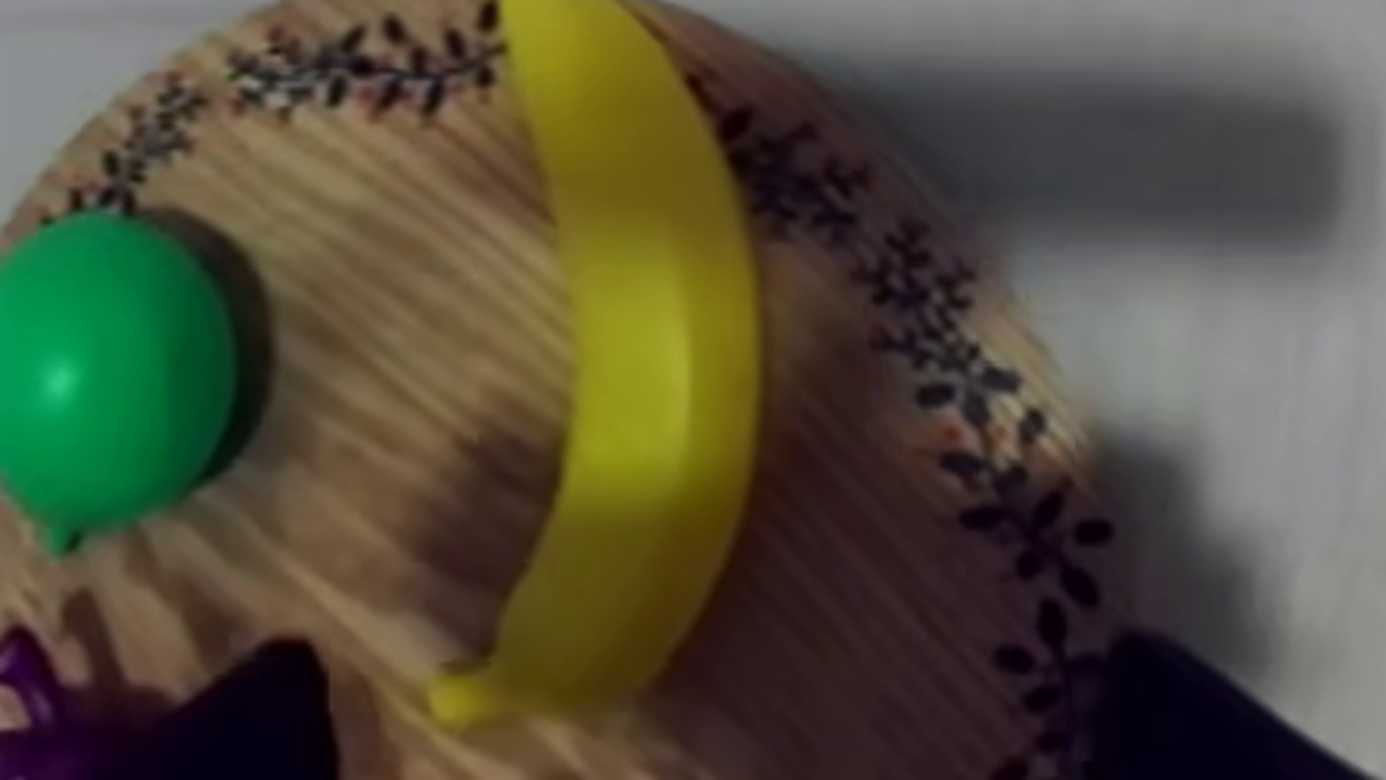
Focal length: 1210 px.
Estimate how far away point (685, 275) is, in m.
0.195
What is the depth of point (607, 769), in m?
0.241
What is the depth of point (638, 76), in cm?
20.2
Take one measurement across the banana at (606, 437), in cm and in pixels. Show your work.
True span ≈ 12.5 cm
Opposite edges: (579, 710), (648, 30)
Span in pixels = √((648 - 579)² + (710 - 30)²) = 683 px
